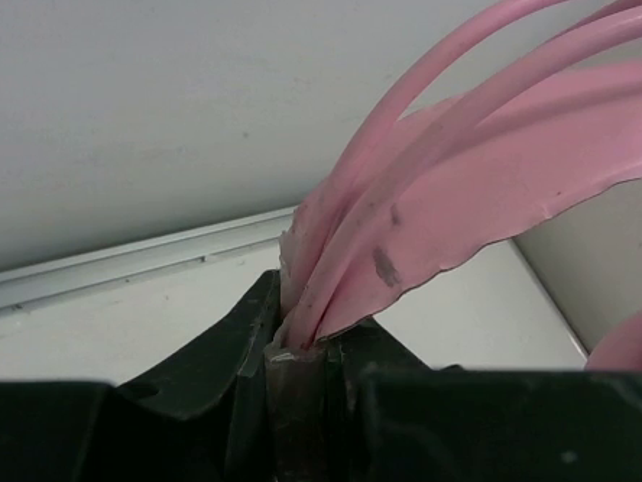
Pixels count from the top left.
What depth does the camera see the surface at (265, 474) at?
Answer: Approximately 9.6 cm.
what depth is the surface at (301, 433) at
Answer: About 10.2 cm.
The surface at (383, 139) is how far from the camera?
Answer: The surface at (383, 139) sits about 11.8 cm away.
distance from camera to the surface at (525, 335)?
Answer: Depth: 82.7 cm.
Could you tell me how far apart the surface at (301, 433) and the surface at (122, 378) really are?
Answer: Somewhere around 53.8 cm.
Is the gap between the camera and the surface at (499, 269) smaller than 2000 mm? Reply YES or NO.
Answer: YES.
